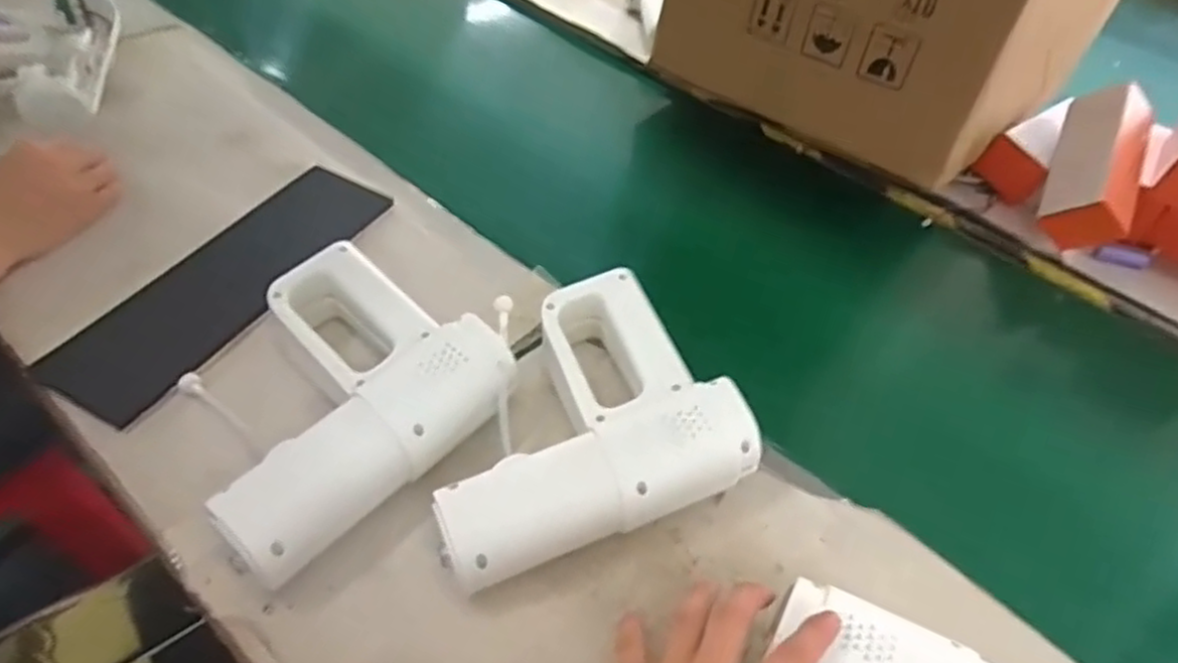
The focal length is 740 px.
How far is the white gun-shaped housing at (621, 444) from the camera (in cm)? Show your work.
Opposite edges: (433, 509), (734, 383)
Real span ≈ 22.8 cm
Span in the image = √((734 − 433)² + (509 − 383)²) = 326 px
Depth = focal length × real span / span in the image = 740 × 22.8 / 326 = 51.8 cm
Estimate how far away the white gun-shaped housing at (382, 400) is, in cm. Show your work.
Opposite edges: (216, 529), (482, 319)
Real span ≈ 23.4 cm
Span in the image = √((482 − 216)² + (529 − 319)²) = 339 px
Depth = focal length × real span / span in the image = 740 × 23.4 / 339 = 51.1 cm
